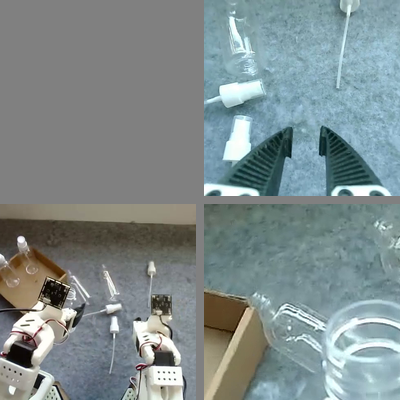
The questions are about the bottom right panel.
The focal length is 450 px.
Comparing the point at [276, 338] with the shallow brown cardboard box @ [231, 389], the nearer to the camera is the shallow brown cardboard box @ [231, 389].
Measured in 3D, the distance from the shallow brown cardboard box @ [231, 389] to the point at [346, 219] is seventeen centimetres.
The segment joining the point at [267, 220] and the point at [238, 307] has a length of eleven centimetres.
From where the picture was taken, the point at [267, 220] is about thirty-seven centimetres away.
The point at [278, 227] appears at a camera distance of thirty-six centimetres.
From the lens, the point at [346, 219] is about thirty-five centimetres away.
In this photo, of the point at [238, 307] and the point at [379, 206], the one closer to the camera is the point at [238, 307].
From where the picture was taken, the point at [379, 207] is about thirty-six centimetres away.
